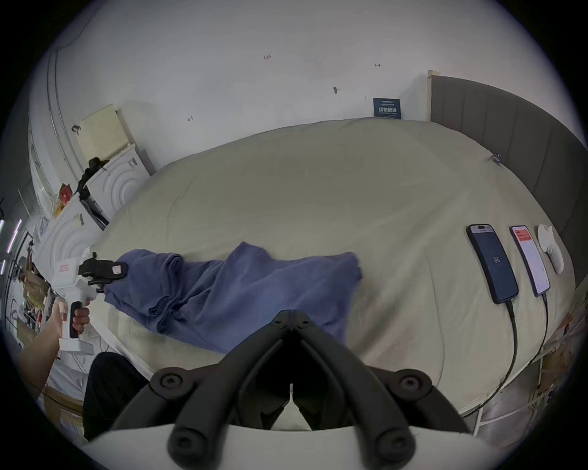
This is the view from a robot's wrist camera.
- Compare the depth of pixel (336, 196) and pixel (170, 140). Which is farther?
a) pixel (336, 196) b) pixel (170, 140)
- b
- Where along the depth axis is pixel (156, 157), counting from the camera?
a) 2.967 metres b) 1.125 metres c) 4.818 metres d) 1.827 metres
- b
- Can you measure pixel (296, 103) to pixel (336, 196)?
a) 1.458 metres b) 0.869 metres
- b
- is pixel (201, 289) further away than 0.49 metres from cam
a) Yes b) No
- b
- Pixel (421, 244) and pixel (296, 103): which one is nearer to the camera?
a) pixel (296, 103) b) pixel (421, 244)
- b
